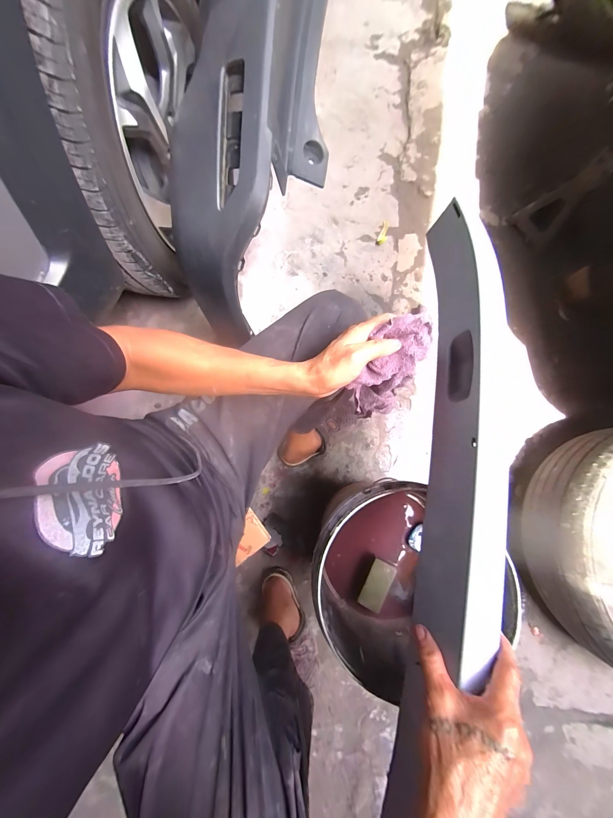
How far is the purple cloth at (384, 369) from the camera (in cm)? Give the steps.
Edge pixels: (424, 313), (358, 417)
Actual span ≈ 17.6 cm
Span in pixels = √((424 − 358)² + (417 − 313)²) = 123 px
Focal length ≈ 270 px
Distance from the camera = focal length × actual span / span in pixels = 270 × 17.6 / 123 = 38.6 cm
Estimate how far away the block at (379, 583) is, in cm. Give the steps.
Edge pixels: (387, 562), (367, 609)
Actual span ≈ 10.7 cm
Span in pixels = √((387 − 367)² + (609 − 562)²) = 51 px
Distance from the camera = focal length × actual span / span in pixels = 270 × 10.7 / 51 = 56.6 cm
